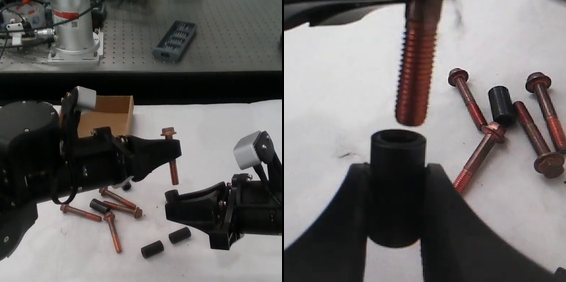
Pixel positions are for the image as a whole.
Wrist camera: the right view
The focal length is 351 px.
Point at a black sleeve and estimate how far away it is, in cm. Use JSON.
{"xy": [398, 154], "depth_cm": 10.7}
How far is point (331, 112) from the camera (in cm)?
40.7
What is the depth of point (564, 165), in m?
0.248
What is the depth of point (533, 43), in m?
0.340
